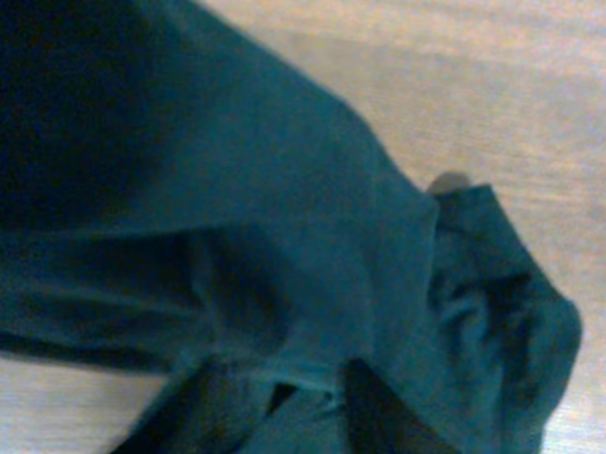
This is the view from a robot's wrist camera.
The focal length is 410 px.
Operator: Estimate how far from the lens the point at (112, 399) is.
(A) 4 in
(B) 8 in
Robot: B
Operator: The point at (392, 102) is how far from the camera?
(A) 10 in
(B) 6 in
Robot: A
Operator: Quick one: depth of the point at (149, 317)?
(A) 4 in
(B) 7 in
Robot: B
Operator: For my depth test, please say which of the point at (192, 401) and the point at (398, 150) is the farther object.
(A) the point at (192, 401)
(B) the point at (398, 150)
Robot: B
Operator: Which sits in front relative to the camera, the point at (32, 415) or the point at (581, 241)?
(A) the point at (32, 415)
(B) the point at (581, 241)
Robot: A
